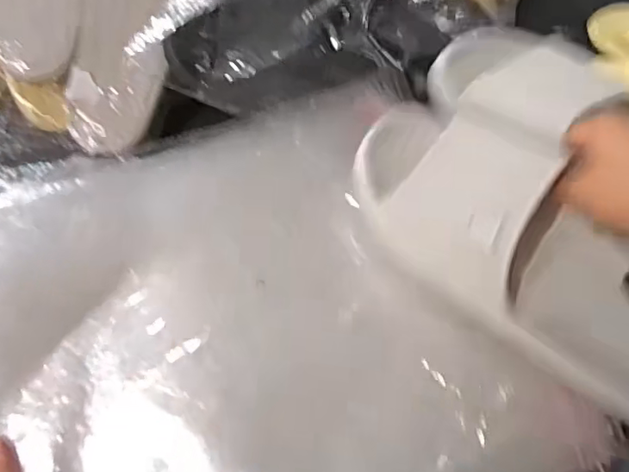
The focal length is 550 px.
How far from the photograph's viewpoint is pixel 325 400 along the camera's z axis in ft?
1.303

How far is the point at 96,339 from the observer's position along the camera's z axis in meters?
0.398

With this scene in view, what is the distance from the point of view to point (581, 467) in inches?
15.47

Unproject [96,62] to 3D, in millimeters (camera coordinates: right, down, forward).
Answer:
(-204, -161, 478)

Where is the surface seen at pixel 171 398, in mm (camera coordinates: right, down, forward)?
(-99, 106, 383)

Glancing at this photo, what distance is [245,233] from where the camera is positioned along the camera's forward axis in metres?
0.438

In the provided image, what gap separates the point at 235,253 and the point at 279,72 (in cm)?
16.4

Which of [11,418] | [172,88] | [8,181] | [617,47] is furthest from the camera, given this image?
[617,47]

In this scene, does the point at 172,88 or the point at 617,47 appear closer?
the point at 172,88

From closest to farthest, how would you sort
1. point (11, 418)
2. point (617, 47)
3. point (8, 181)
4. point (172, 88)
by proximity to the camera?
point (11, 418), point (8, 181), point (172, 88), point (617, 47)

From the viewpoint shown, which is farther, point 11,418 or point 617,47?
point 617,47

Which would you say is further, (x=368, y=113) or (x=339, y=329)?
(x=368, y=113)

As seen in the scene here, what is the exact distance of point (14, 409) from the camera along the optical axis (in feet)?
1.226

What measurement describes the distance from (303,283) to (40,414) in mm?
203

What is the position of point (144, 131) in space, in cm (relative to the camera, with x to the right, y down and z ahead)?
(-16.1, -9.8, 49.4)

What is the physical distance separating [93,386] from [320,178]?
22.9 centimetres

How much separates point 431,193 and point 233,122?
0.194 m

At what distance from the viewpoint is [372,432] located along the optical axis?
0.391 m

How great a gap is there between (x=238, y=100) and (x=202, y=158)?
2.47 inches

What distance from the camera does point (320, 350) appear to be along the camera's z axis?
0.409 meters

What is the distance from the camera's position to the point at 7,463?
1.190 feet

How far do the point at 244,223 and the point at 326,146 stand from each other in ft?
0.320

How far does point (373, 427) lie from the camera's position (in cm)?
39.2
